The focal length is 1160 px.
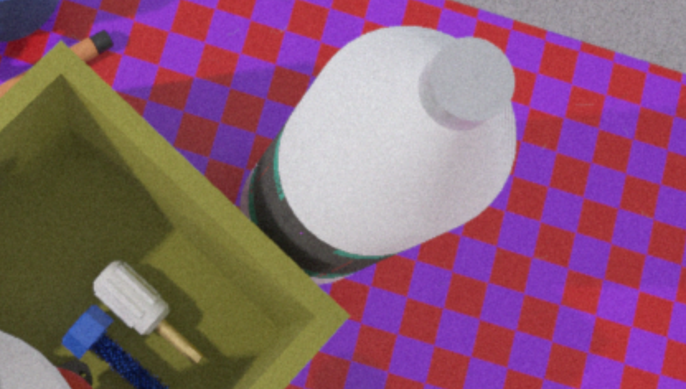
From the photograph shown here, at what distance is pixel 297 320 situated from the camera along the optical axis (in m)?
0.623

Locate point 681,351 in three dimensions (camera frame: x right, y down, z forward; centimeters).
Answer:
(20.5, 9.5, 74.2)

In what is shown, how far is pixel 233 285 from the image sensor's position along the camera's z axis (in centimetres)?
68.9

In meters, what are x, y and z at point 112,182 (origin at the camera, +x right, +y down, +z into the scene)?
(-0.137, -0.007, 0.684)

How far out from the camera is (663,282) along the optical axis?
0.747 m

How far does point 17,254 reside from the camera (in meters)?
0.665

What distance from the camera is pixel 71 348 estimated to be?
25.55 inches

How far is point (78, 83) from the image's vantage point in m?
0.572

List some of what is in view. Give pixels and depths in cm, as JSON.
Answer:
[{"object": "screwdriver", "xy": [140, 305], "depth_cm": 65.3}, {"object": "bottle", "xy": [386, 150], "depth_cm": 44.5}]

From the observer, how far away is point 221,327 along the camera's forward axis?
2.242ft

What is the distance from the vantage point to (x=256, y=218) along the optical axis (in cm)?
64.0
